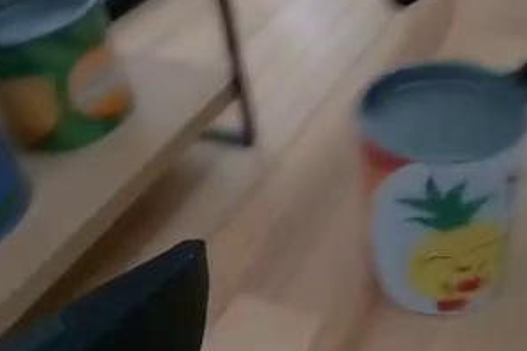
Q: The can seen at (441, 109), length end to end?
A: I make the can seen at (441, 109) about 10.3 centimeters.
Q: How wide should I open the fingers to get around the can seen at (441, 109)?
A: About 5.3 centimeters across.
Q: Give the depth of the can seen at (441, 109) relative to the camera.
A: 20.8 centimeters.
